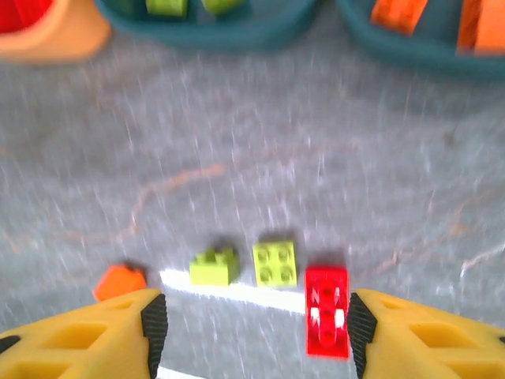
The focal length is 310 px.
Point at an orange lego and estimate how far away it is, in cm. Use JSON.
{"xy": [120, 280], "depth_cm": 26.8}
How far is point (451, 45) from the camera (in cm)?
21.6
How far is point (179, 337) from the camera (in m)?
0.279
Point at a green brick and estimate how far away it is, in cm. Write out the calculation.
Position in the image: (274, 257)
Opposite edges: (273, 242), (277, 286)
Span in pixels = sqrt((277 - 273)^2 + (286 - 242)^2) = 44 px
True span ≈ 3.3 cm
Distance from the camera = focal length * true span / span in pixels = 310 * 3.3 / 44 = 23.2 cm
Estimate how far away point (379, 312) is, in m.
0.074
